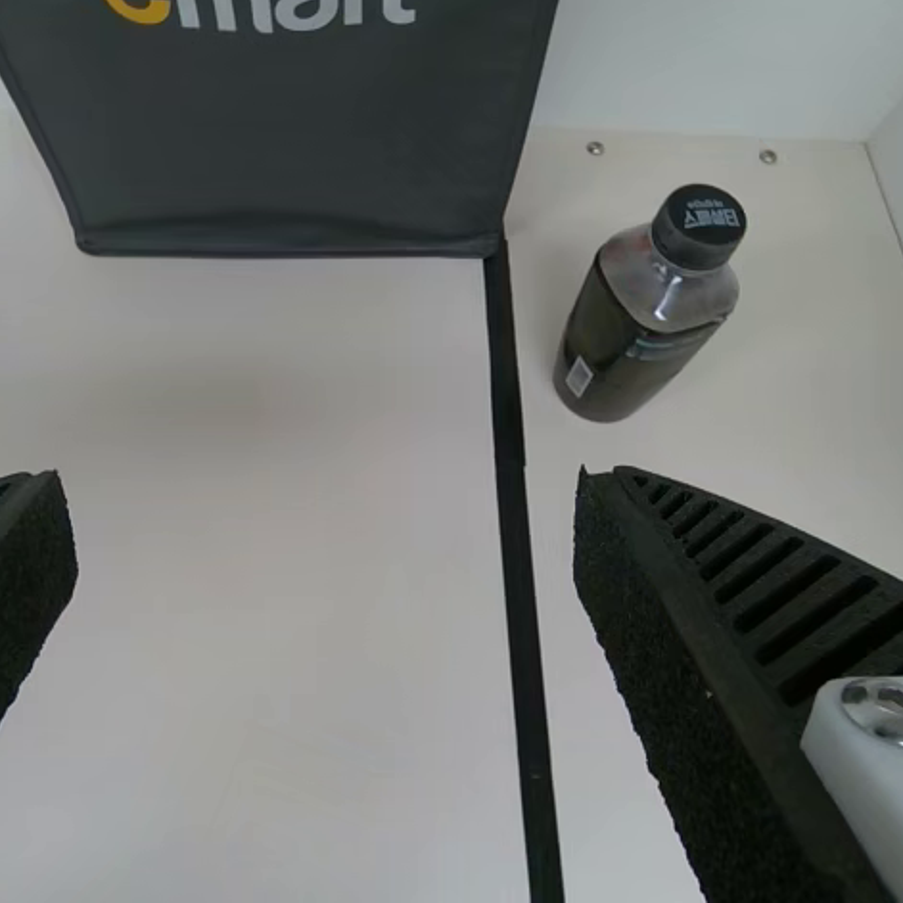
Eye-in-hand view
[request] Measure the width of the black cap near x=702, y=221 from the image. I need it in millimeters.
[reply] 37 mm
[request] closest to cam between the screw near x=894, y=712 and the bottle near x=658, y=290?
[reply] The screw
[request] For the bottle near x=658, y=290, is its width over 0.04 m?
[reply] Yes
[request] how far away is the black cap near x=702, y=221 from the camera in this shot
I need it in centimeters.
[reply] 34.8 cm
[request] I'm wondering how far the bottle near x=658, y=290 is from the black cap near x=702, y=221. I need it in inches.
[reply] 1.5 in
